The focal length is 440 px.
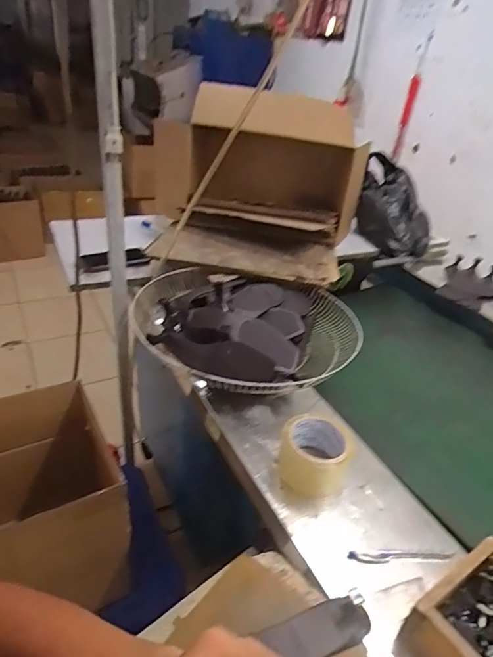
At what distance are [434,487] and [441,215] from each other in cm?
175.3

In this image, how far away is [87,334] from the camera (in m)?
2.084

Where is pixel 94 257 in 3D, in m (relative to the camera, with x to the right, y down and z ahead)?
(-0.382, -0.178, 1.111)

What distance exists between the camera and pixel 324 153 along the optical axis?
1.181m

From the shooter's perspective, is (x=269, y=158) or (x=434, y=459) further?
(x=269, y=158)

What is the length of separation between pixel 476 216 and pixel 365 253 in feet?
3.206

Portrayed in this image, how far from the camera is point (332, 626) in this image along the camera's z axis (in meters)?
0.442

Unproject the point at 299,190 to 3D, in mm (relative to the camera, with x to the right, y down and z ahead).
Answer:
(156, -408, 1297)

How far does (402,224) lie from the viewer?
1282 millimetres

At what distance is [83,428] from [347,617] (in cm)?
73.6

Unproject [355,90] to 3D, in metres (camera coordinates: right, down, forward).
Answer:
(0.602, -1.307, 2.422)

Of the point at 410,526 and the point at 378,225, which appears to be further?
the point at 378,225

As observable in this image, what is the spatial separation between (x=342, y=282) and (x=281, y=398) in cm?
53.5

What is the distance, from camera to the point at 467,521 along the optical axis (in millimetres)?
615

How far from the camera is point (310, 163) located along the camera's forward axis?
1209 mm

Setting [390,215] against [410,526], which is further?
[390,215]

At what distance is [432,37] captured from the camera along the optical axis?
206.6 centimetres

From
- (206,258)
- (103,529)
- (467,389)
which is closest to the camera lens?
(103,529)

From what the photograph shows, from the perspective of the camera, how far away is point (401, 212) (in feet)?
4.339

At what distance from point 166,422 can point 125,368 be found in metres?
0.403

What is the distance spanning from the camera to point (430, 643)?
1.413ft

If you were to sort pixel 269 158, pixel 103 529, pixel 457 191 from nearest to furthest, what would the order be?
pixel 103 529 < pixel 269 158 < pixel 457 191

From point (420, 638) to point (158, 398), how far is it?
1097 mm
